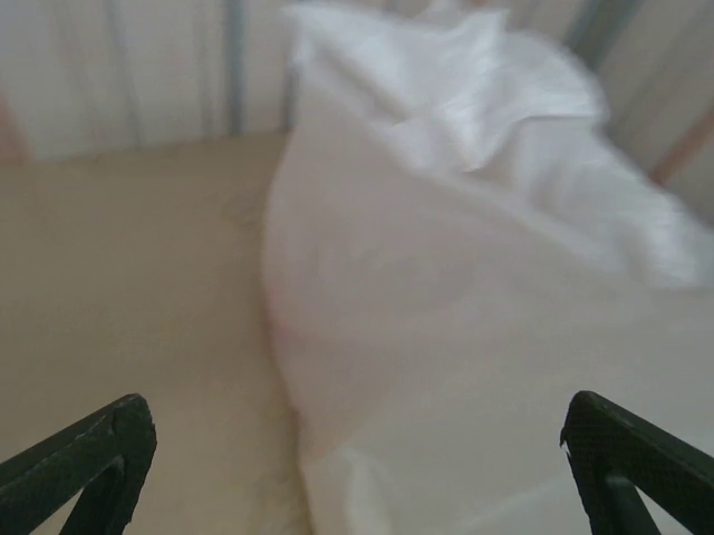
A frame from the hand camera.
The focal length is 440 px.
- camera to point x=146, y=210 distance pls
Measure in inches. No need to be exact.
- 20 inches
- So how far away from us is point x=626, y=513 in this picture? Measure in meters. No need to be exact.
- 0.08 meters
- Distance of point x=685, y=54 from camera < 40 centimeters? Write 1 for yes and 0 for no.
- 0
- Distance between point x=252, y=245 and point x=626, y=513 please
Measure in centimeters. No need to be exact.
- 47 centimeters
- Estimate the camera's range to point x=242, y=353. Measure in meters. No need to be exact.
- 0.43 meters
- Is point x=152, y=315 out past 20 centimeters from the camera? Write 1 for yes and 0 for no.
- 1
